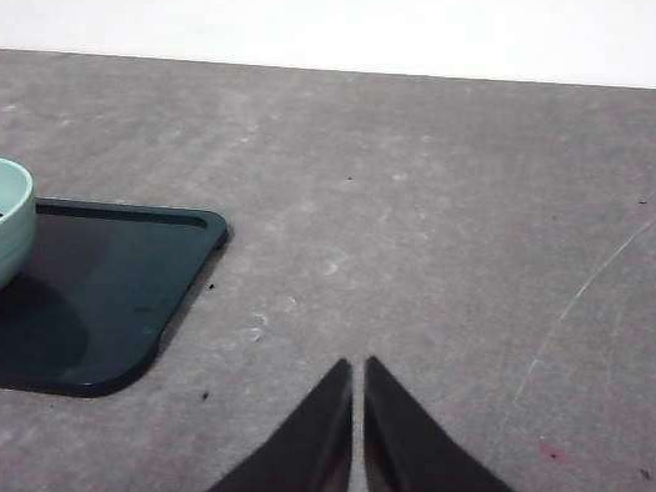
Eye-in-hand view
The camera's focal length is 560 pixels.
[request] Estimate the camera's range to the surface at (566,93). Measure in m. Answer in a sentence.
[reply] The camera depth at the surface at (566,93) is 0.63 m.
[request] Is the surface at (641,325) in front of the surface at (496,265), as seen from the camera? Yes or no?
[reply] Yes
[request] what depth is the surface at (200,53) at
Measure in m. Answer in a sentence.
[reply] Relative to the camera, the surface at (200,53) sits at a depth of 0.73 m.
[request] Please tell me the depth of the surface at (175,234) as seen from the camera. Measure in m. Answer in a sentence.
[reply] Along the camera's viewing axis, the surface at (175,234) is 0.38 m out.
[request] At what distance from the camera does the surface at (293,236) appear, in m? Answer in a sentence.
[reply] The surface at (293,236) sits 0.39 m from the camera.
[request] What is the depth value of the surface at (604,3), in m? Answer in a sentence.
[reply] The range from the camera to the surface at (604,3) is 0.61 m.
